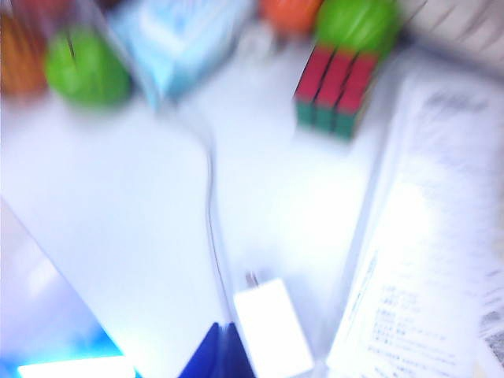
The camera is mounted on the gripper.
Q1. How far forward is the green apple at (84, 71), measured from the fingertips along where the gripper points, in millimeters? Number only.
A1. 293

